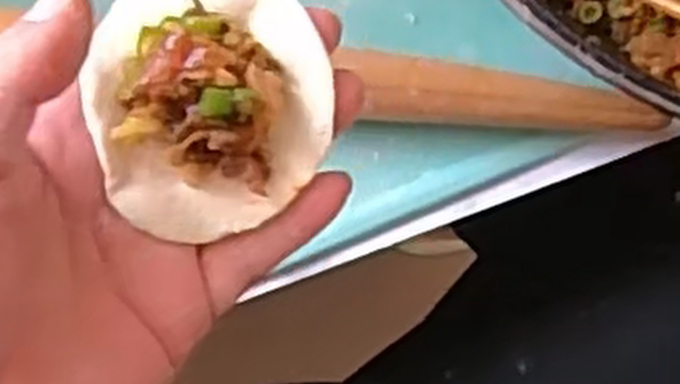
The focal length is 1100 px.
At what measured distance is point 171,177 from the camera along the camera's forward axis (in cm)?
26.9

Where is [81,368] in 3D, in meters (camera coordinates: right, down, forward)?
(-0.058, 0.040, 0.248)

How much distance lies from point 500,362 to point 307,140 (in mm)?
210

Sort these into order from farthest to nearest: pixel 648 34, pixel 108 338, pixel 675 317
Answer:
pixel 675 317
pixel 648 34
pixel 108 338

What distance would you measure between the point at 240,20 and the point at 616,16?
0.15m

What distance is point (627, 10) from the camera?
36.6 centimetres

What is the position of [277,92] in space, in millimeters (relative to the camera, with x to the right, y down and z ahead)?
(-15, -24, 267)

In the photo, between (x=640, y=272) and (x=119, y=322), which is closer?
(x=119, y=322)

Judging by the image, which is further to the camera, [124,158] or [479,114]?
[479,114]

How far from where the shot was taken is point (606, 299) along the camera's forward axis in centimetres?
45.9

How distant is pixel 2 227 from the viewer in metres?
0.23

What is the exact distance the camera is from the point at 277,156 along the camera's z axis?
272mm

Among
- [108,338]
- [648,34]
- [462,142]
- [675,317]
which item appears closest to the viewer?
[108,338]

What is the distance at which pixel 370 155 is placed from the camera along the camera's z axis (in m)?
0.40

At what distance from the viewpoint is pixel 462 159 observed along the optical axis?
401 mm

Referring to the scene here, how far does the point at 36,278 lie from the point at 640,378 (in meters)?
0.29

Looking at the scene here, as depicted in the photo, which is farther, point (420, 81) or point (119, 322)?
point (420, 81)

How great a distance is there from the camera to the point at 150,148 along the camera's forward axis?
26.8 centimetres

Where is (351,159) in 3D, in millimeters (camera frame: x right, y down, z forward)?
(4, -12, 393)

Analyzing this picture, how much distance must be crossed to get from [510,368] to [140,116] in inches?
9.40

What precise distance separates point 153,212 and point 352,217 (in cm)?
13.2

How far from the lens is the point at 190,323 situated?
268mm

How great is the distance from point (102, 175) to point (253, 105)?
0.04 m
